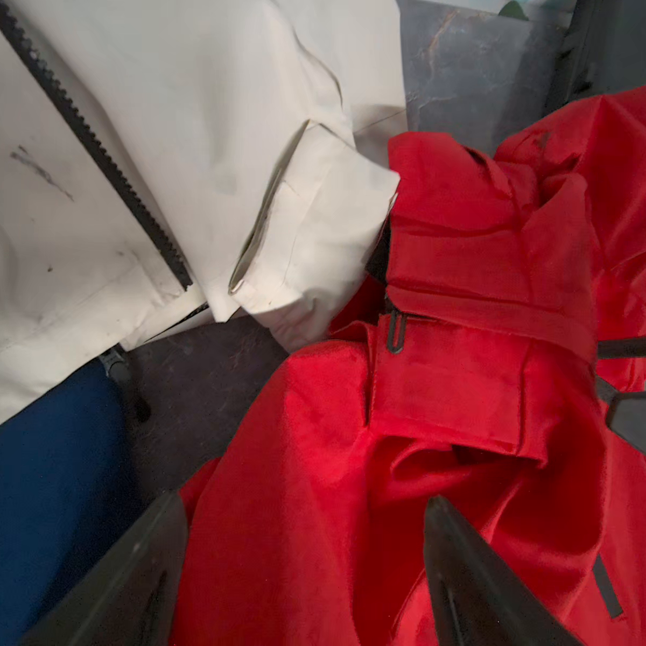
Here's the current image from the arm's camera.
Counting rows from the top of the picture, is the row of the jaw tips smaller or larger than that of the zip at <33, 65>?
The row number is larger for the jaw tips.
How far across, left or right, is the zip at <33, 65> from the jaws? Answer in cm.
Just about 10.2cm left.
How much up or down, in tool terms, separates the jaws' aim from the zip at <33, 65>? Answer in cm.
Approximately 10.5cm up.
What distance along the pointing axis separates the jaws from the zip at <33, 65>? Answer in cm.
It's 10.0cm.
